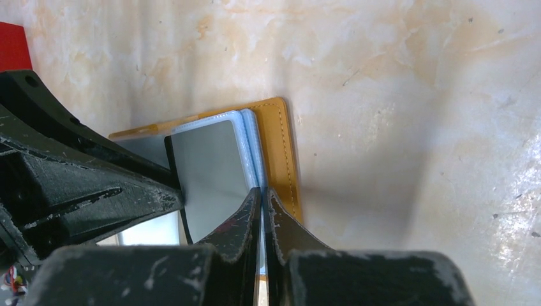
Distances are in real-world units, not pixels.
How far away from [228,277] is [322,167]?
10.1 cm

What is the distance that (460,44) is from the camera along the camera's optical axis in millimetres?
104

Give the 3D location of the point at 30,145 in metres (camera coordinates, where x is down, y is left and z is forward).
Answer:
(-0.005, 0.116, 0.132)

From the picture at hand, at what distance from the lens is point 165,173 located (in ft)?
0.590

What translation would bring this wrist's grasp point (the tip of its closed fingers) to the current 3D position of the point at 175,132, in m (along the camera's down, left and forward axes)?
(-0.035, 0.056, 0.025)

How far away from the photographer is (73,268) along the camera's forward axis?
31 millimetres

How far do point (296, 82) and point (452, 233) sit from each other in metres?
0.097

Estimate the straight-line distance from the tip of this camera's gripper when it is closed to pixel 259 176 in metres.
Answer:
0.009

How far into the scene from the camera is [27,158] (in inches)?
5.55

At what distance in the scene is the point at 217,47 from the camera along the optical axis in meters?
0.165

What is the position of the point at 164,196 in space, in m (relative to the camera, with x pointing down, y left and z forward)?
(0.025, 0.064, 0.166)

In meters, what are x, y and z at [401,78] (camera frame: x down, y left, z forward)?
(-0.032, -0.055, 0.116)

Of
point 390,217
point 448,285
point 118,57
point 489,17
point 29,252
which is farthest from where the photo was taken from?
point 118,57

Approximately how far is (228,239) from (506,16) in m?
0.122

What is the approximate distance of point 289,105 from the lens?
14.5 cm

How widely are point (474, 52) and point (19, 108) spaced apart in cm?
22.3

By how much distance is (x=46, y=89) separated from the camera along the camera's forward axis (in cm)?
17.0

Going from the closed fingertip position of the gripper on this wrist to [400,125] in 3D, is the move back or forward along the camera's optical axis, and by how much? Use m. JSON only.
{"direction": "back", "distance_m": 0.031}

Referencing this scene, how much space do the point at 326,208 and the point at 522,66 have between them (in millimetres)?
95

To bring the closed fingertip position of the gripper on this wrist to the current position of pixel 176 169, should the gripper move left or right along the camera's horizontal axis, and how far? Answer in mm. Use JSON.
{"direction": "left", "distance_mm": 57}

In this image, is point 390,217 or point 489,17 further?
point 390,217

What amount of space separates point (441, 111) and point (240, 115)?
0.303ft

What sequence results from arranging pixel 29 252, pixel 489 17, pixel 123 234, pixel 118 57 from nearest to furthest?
pixel 489 17
pixel 29 252
pixel 118 57
pixel 123 234

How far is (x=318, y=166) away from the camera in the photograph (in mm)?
141

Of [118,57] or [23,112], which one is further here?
[118,57]

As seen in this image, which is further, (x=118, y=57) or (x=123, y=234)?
(x=123, y=234)

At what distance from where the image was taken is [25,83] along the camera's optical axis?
0.157 metres
